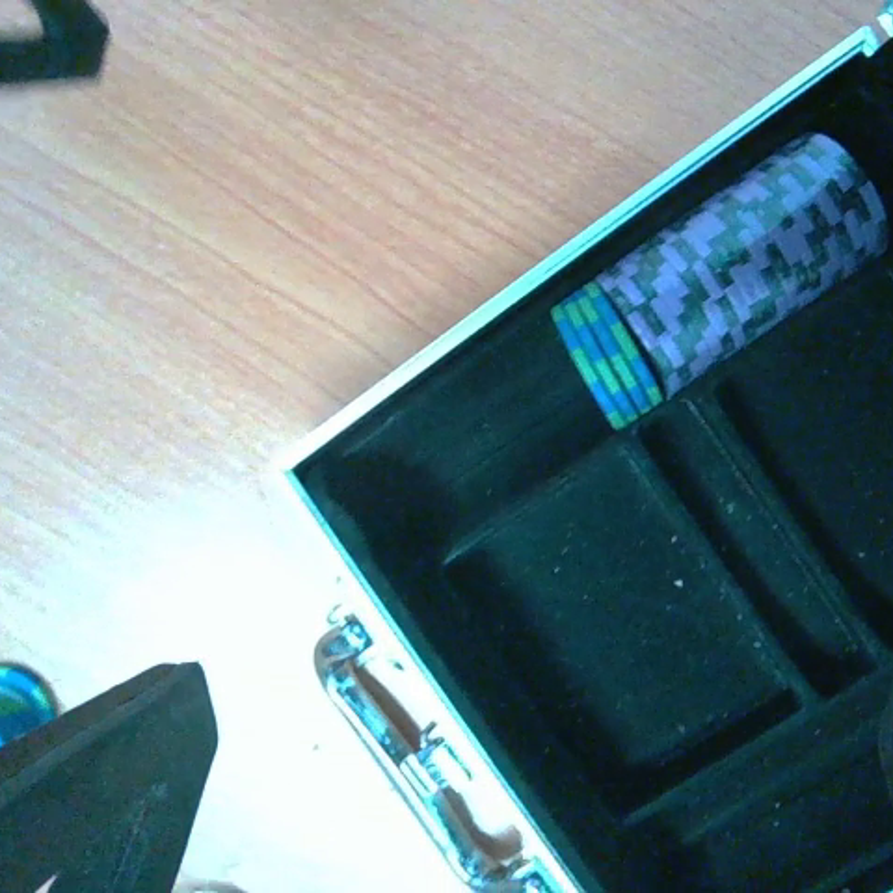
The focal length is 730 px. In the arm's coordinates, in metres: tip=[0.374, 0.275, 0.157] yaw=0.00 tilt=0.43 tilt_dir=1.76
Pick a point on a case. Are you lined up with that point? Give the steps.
Case: pixel (655, 622)
Going straight down, the gripper lands at: (586, 541)
Gap right in the picture ≈ 0.022 m
Gap up in the picture ≈ -0.026 m
Picture right, in the arm's axes = (cos(yaw), sin(yaw)) = (cos(0.00), sin(0.00)) = (1.000, 0.000)
Picture up, in the arm's axes = (-sin(yaw), cos(yaw)) = (0.000, 1.000)
Move = gap right × picture right + gap up × picture up = 0.022 × (1.000, 0.000) + (-0.026) × (0.000, 1.000) = (0.022, -0.026) m
New position = tip + move = (0.374, 0.275) + (0.022, -0.026) = (0.396, 0.249) m
Length of the move = √(0.022² + (-0.026)²) = 0.034 m
Lined up (within 0.02 m)? 0.034 ≥ 0.02, so no
